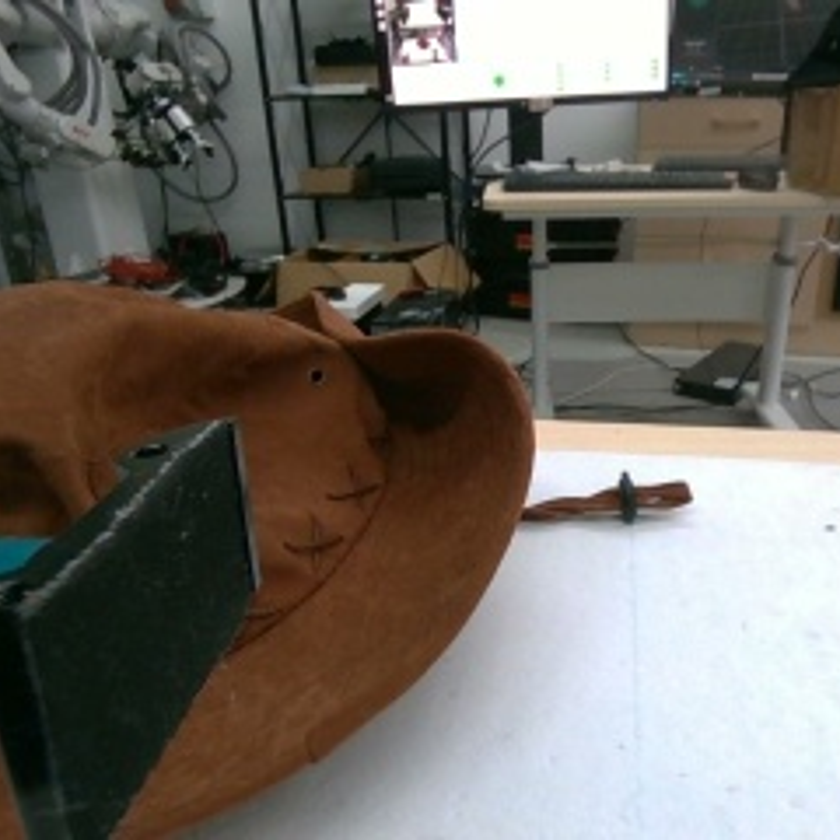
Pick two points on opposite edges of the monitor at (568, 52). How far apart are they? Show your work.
Actual size ≈ 59.1 cm
Edges: (390, 52), (666, 52)
Size in pixels = 666 - 390 = 276 px
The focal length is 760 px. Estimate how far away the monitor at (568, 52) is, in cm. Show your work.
Distance from the camera = focal length · actual size / size in pixels = 760 · 59.1 / 276 = 162.7 cm
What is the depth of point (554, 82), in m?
1.64
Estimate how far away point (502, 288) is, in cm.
298.8
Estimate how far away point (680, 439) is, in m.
0.45
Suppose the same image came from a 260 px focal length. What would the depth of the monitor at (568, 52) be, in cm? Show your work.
Distance from the camera = focal length · actual size / size in pixels = 260 · 59.1 / 276 = 55.7 cm
